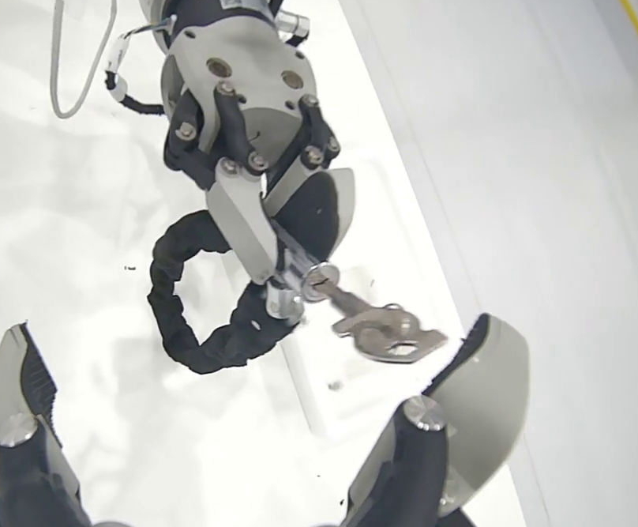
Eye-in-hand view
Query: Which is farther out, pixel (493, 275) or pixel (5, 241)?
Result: Pixel (493, 275) is farther.
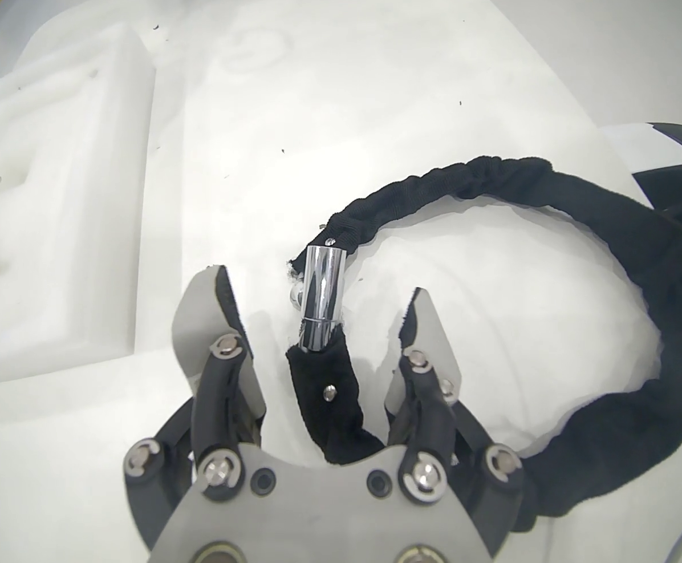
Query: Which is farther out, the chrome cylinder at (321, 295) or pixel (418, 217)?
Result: Pixel (418, 217) is farther.
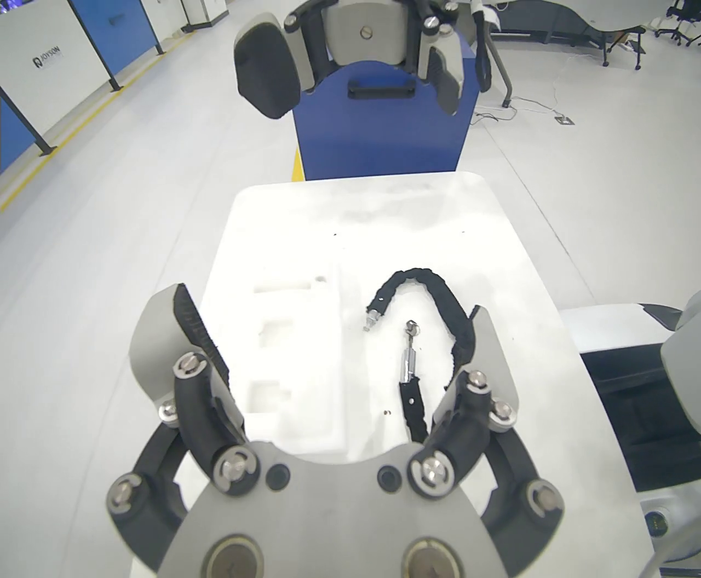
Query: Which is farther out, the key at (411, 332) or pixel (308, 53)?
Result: The key at (411, 332) is farther.
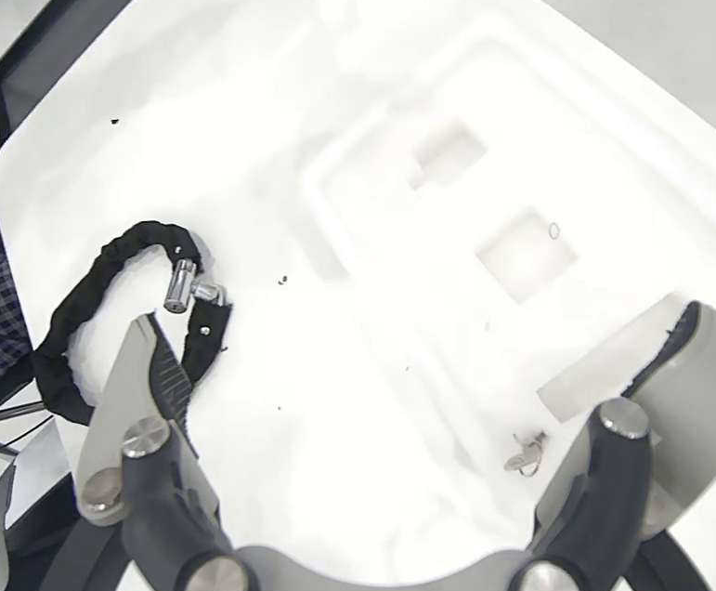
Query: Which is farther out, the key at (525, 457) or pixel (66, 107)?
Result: Pixel (66, 107) is farther.
